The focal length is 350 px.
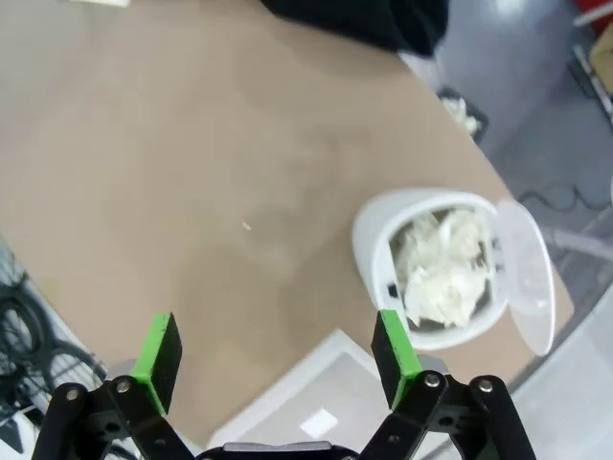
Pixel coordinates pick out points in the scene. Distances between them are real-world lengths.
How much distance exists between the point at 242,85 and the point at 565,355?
1762mm

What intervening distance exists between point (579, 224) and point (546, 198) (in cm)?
27.1

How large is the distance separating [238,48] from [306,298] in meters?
0.317

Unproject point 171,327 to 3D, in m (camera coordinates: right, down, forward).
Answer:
(-0.053, 0.035, 0.129)

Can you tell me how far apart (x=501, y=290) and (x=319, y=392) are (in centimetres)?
28.1

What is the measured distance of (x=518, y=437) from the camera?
67 mm

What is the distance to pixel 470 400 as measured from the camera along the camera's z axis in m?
0.085

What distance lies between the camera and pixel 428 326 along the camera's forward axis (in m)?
0.313

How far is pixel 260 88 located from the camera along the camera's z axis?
378 millimetres

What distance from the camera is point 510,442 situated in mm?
66

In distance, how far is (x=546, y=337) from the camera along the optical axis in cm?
19.1

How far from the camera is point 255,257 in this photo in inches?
16.46

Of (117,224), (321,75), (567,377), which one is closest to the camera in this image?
(321,75)

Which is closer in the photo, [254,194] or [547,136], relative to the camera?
[254,194]

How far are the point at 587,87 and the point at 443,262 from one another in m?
1.705

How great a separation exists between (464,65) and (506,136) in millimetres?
341

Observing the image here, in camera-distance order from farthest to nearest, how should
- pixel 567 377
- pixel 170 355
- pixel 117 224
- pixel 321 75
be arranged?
pixel 567 377 > pixel 117 224 > pixel 321 75 > pixel 170 355

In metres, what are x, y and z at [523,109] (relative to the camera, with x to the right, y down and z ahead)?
(0.931, -0.552, 1.221)

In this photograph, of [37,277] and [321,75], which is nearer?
[321,75]

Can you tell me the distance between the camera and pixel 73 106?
379 mm

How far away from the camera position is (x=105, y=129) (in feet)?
1.268

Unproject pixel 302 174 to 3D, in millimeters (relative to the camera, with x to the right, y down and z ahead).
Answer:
(-5, -73, 399)
